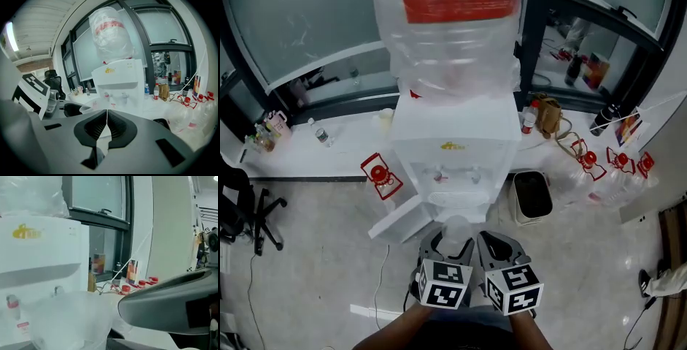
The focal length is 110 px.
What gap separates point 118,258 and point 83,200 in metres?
0.881

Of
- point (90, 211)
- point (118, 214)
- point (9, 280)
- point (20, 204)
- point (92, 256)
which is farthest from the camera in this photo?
point (92, 256)

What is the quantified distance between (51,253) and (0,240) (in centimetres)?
10.5

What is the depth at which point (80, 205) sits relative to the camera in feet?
3.025

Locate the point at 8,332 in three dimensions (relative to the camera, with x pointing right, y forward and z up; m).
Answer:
(-0.250, 0.150, -0.170)

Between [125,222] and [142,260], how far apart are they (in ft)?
1.669

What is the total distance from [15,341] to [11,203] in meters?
0.378

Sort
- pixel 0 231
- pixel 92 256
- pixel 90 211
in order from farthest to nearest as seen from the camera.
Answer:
pixel 92 256, pixel 90 211, pixel 0 231

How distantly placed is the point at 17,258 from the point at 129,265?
3.882 feet

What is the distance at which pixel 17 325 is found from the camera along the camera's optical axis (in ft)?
0.572

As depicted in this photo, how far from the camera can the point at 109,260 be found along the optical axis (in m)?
1.672

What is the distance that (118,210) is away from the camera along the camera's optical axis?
1326mm

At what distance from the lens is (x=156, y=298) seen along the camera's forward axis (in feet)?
0.245

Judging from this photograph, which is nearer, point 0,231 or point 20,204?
point 0,231

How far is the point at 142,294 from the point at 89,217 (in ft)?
3.302

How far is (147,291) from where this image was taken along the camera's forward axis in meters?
0.092

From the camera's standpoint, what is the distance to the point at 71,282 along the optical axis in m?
0.282

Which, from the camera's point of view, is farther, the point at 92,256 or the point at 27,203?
the point at 92,256

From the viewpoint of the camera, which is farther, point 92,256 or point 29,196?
point 92,256

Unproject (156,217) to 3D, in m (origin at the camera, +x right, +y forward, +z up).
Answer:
(0.540, 1.232, 0.511)

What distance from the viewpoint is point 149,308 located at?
0.252 ft

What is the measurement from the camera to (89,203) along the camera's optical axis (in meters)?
0.997

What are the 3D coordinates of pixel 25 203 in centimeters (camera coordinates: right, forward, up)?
(-18.8, 20.5, 16.4)
